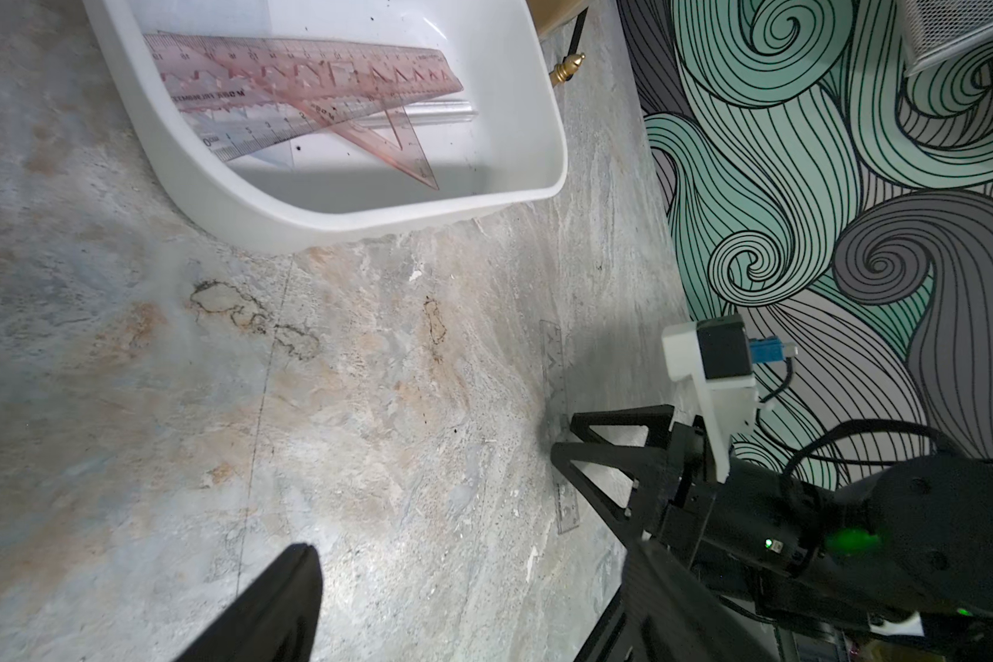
Q: After going 10 centimetres forward, am I still short of the white storage box located at (263, 200)?
A: no
Q: Horizontal alignment with the white storage box located at (263, 200) requires moving which way, left or right?
A: left
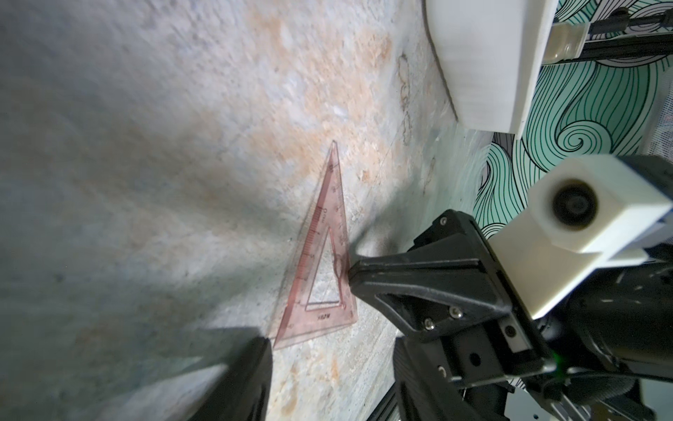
Q: Horizontal alignment with the ruler located at (309, 319) requires moving which way, left or right?
A: left
